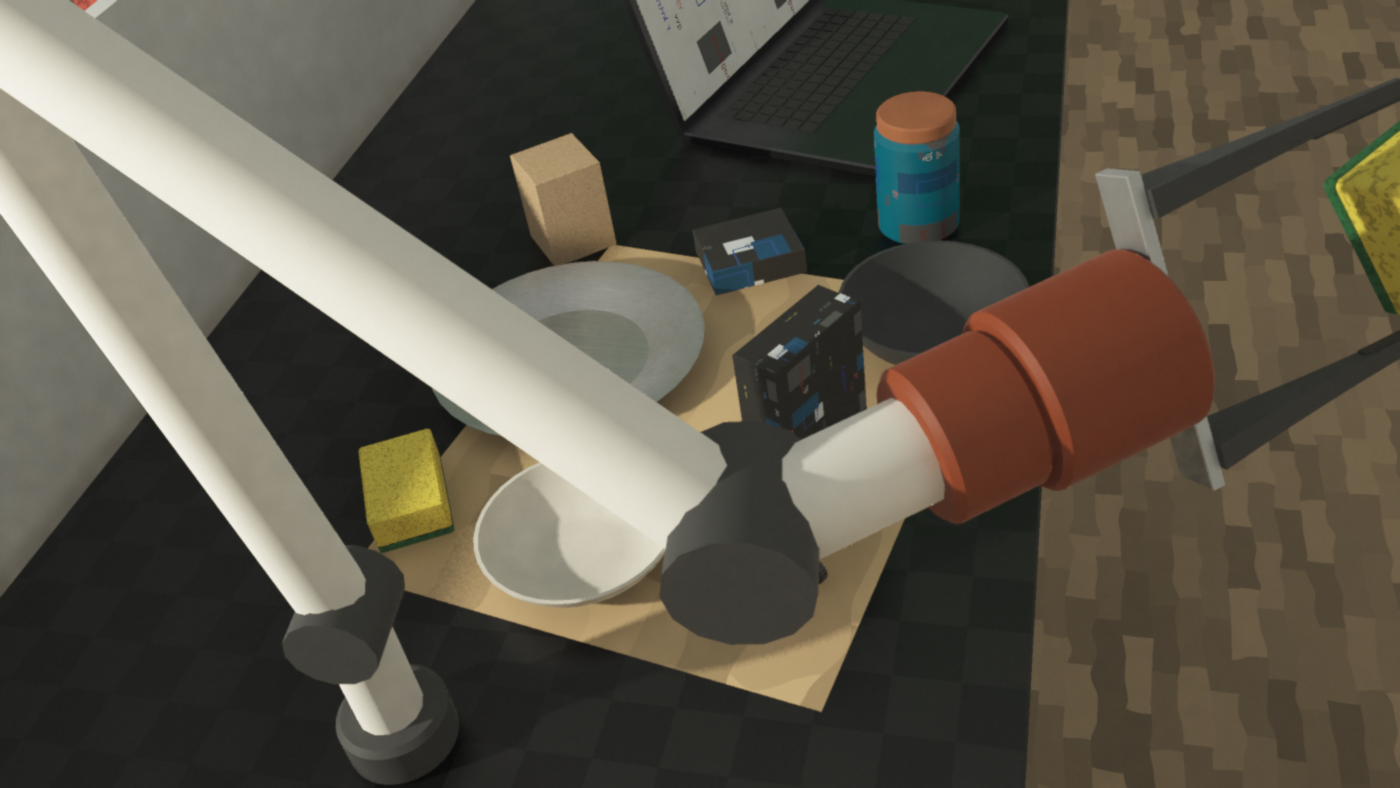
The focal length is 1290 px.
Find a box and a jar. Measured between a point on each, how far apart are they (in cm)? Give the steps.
Box: pixel (749, 251), depth ≈ 114.4 cm
Jar: pixel (917, 167), depth ≈ 110.3 cm
Difference in the image plane ≈ 15.7 cm
Depth difference = 114.4 − 110.3 = 4.1 cm
Straight-line distance = √(difference in the image plane² + depth difference²) = √(15.7² + 4.1²) = 16.2 cm
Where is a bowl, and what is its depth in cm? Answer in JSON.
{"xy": [558, 543], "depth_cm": 93.7}
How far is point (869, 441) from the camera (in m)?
0.45
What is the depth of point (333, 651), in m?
0.72
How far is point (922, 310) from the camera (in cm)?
108.4
